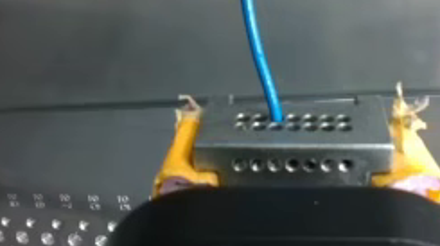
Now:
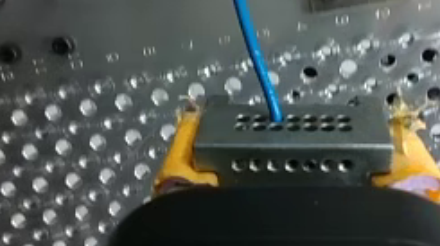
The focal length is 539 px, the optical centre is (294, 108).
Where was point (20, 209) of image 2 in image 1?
out of view
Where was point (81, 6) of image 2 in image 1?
out of view
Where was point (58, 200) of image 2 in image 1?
out of view
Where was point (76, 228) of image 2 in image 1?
out of view
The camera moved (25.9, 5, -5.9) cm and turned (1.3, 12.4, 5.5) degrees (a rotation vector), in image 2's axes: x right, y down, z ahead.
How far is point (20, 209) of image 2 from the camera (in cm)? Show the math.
Match in image 1: out of view, so can't triangulate
Estimated depth ≈ 31.5 cm
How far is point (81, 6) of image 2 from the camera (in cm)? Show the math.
Match in image 1: out of view, so can't triangulate
Estimated depth ≈ 28.4 cm
